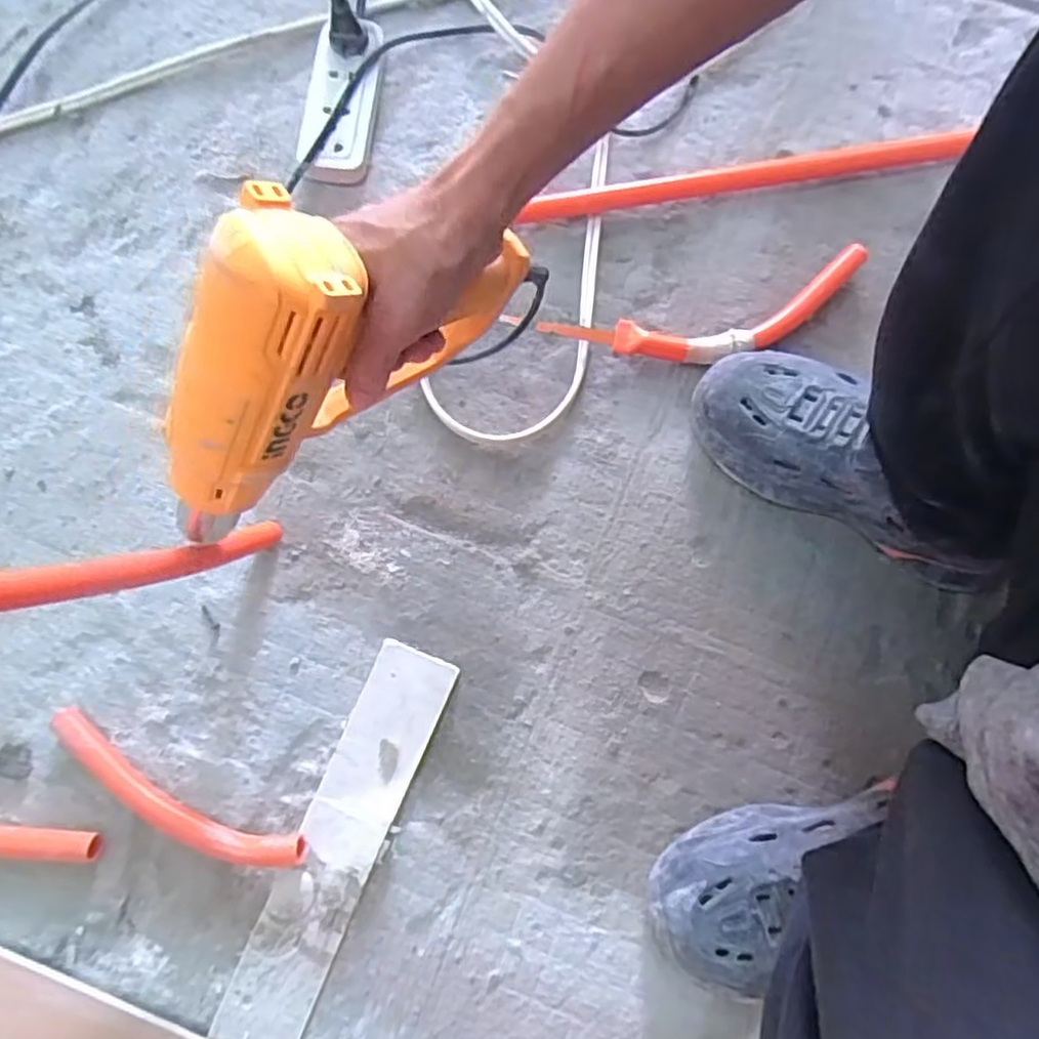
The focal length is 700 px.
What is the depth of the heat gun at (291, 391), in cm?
37.2
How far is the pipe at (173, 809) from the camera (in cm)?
51.5
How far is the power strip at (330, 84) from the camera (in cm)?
64.1
